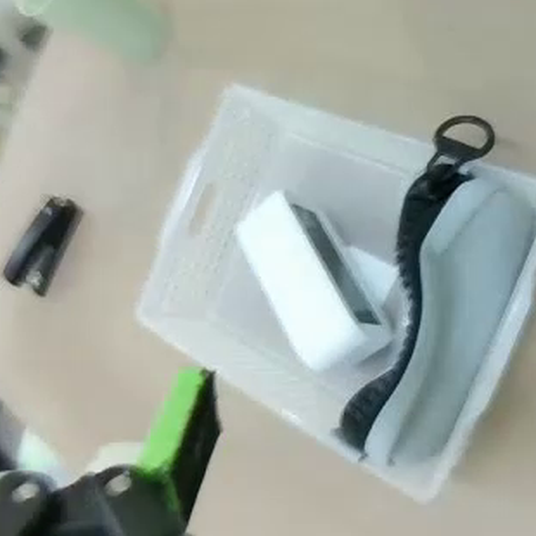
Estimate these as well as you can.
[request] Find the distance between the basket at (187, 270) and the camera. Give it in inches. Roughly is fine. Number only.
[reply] 21
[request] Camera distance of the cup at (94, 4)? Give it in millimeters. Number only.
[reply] 575
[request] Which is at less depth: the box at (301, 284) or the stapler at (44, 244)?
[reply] box
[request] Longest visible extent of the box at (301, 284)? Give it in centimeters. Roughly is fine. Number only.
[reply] 14
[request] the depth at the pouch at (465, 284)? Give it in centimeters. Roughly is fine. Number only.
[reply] 38
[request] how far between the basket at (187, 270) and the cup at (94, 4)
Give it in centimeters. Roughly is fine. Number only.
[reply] 29
